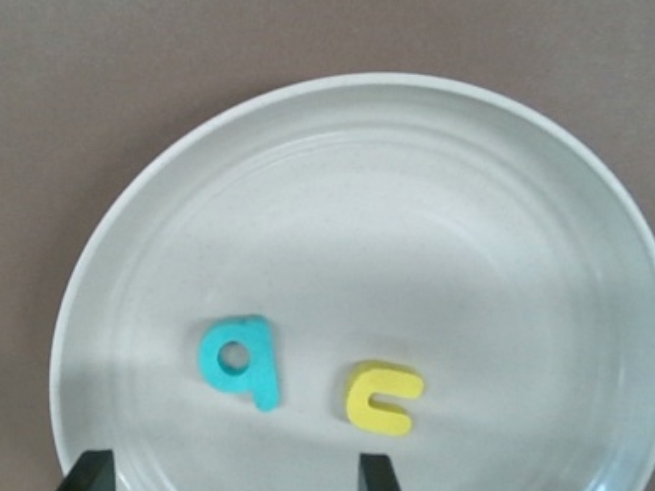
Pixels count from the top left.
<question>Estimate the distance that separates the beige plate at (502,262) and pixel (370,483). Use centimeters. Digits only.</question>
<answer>10.8</answer>
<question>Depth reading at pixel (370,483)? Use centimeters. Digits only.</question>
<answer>14.0</answer>
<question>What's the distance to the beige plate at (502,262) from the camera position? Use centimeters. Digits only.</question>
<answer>22.5</answer>
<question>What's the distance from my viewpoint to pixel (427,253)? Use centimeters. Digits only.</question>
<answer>22.2</answer>
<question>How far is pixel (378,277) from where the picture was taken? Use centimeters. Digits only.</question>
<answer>22.2</answer>
